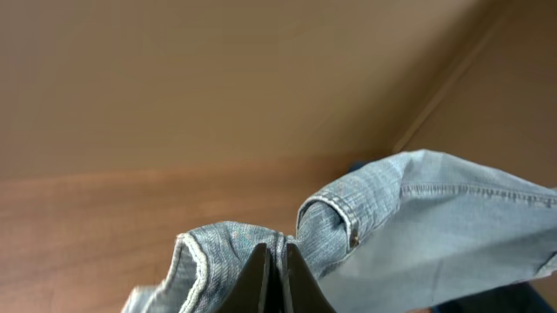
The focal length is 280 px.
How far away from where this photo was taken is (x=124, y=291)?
517mm

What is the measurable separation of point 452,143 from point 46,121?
111.3 centimetres

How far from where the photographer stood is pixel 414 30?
2.518 feet

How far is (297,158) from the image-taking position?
93.7cm

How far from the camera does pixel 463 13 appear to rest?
794 millimetres

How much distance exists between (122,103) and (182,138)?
0.550 ft

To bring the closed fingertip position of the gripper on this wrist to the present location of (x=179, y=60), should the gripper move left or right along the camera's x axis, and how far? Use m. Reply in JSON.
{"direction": "left", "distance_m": 0.201}

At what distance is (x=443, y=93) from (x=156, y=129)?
907mm

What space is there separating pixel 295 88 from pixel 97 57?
0.443 meters

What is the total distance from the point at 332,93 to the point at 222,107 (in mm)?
321

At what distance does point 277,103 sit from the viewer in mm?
760

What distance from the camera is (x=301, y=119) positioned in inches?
33.22

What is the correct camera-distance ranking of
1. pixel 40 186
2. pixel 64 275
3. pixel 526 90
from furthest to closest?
pixel 526 90, pixel 40 186, pixel 64 275

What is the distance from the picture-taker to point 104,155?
2.168 ft

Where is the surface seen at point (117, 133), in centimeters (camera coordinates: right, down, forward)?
(-36.4, -5.4, 63.4)

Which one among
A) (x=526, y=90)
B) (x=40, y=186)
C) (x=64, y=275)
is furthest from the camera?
(x=526, y=90)

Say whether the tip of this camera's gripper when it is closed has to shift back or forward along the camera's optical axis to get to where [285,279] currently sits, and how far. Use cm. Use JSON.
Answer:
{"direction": "back", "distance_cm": 2.5}

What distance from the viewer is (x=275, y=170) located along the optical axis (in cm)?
86.7

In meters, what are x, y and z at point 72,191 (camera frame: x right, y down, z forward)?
(-0.469, 0.078, 0.635)

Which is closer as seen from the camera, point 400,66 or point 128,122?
point 128,122

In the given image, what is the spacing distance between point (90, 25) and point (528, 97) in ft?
3.338

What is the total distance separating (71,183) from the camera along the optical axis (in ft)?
2.130

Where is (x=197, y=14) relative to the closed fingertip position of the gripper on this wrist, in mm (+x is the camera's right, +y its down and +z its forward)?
(-150, -298, 422)

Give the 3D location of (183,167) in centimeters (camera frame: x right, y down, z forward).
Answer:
(-26.4, 2.7, 77.8)

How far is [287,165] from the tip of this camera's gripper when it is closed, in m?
0.804

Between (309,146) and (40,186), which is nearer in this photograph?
(40,186)
